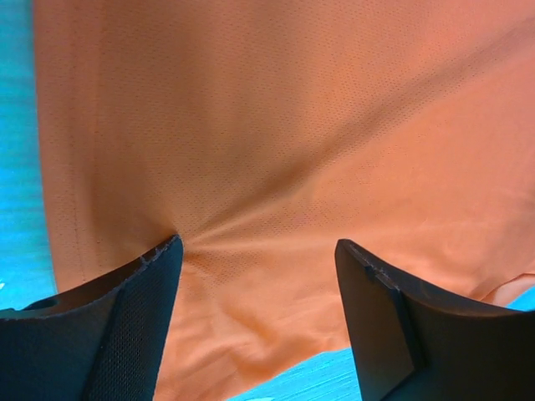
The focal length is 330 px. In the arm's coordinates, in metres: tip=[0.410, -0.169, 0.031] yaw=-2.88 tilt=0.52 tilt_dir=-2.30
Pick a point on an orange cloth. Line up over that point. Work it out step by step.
Orange cloth: pixel (272, 129)
Going straight down, the gripper lands at: (245, 220)
Error right in the image ~ 0.012 m
Error up in the image ~ 0.046 m
Image right, in the arm's axes = (cos(yaw), sin(yaw)) = (cos(-2.88), sin(-2.88)) = (-0.966, -0.259)
Image up, in the arm's axes = (-sin(yaw), cos(yaw)) = (0.259, -0.966)
Move = error right * image right + error up * image up = 0.012 * (-0.966, -0.259) + 0.046 * (0.259, -0.966) = (0.000, -0.048) m
Target = tip + move = (0.410, -0.169) + (0.000, -0.048) = (0.410, -0.217) m
Length of the move = sqrt(0.000**2 + (-0.048)**2) = 0.048 m
Lined up before the move (within 0.02 m)? 0.048 >= 0.02, so no
